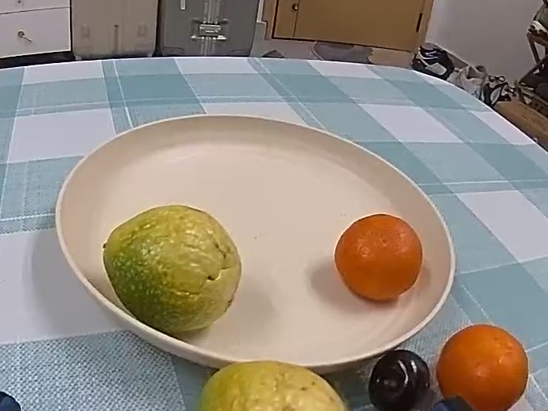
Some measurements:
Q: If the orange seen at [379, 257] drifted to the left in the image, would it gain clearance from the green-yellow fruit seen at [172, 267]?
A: No
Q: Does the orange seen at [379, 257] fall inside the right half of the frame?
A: Yes
